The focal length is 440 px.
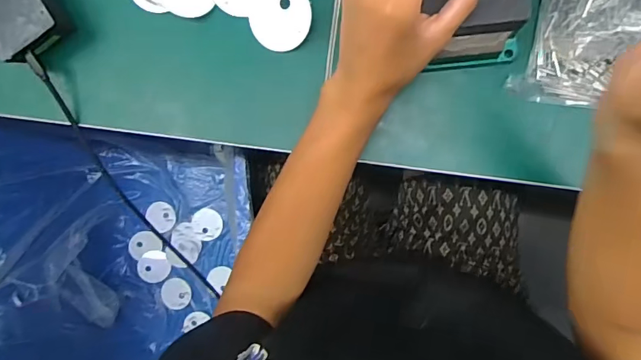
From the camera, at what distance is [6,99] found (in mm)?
446

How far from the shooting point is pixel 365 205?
661 mm

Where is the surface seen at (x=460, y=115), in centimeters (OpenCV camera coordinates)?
(12.9, -6.0, 41.0)

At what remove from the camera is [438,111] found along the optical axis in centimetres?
40.9

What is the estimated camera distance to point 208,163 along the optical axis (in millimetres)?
872

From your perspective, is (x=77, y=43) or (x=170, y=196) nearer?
(x=77, y=43)

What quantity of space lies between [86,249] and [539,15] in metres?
0.764

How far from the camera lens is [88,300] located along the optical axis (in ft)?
2.514

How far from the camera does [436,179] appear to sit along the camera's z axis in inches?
21.75

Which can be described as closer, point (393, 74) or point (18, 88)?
point (393, 74)

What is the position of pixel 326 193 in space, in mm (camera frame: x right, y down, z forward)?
(5, 12, 390)

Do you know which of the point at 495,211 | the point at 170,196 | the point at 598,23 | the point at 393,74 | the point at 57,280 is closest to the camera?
the point at 393,74

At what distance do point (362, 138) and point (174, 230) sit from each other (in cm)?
59.6

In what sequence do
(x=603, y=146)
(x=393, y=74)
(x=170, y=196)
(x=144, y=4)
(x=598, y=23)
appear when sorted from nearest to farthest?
(x=603, y=146) < (x=393, y=74) < (x=598, y=23) < (x=144, y=4) < (x=170, y=196)

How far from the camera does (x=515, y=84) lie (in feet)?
1.312

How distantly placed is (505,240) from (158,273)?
651 millimetres

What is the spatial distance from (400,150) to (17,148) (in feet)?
1.876

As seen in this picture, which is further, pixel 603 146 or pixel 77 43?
pixel 77 43

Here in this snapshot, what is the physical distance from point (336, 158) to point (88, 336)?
2.182ft

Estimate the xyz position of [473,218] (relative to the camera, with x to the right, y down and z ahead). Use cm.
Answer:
(18.6, 4.7, 54.0)

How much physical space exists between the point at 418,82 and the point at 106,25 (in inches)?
12.20

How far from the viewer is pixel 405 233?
23.72 inches

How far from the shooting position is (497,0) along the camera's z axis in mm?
351
